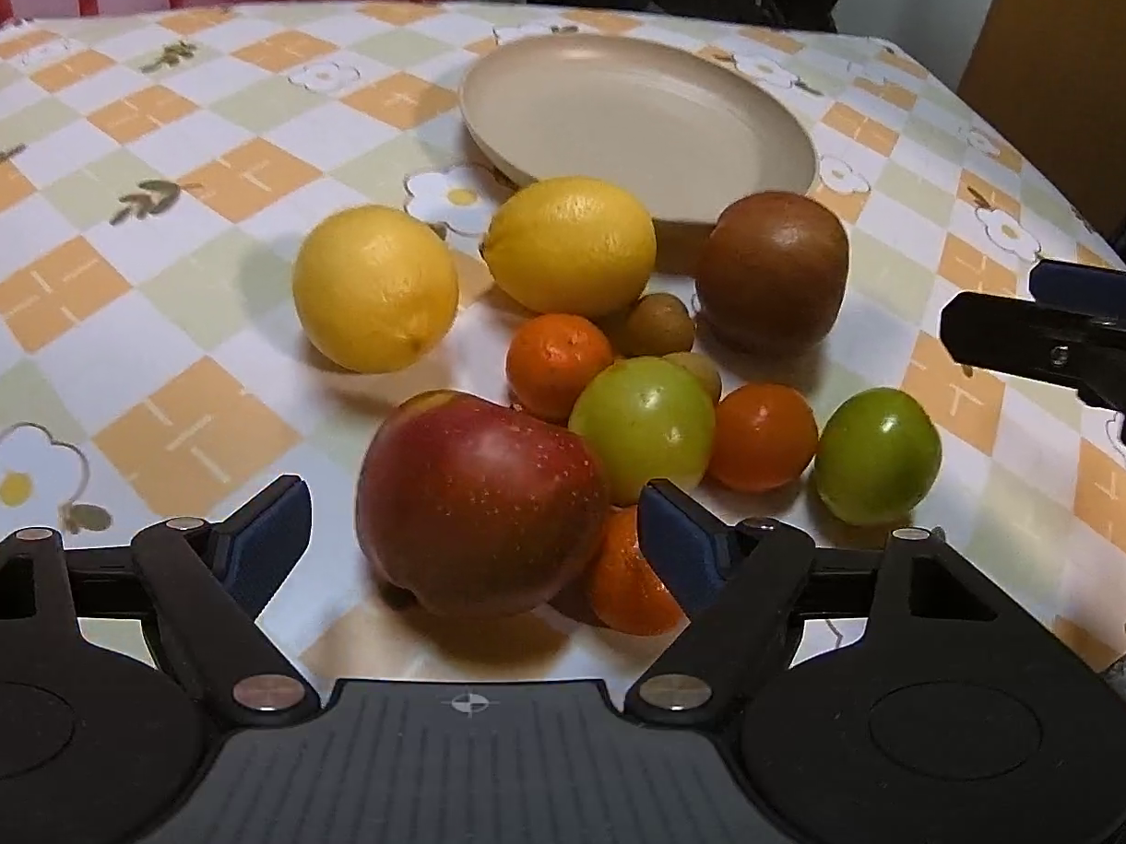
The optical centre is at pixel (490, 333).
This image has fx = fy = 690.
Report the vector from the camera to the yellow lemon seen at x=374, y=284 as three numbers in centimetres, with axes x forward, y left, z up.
22.1, 3.2, 1.4
